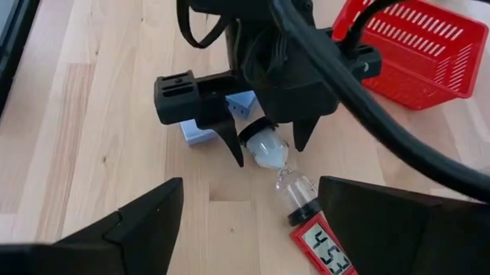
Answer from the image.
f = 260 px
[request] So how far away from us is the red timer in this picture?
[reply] 9.8 inches
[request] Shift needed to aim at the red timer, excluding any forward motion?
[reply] 2.7 inches to the right / 4.5 inches down
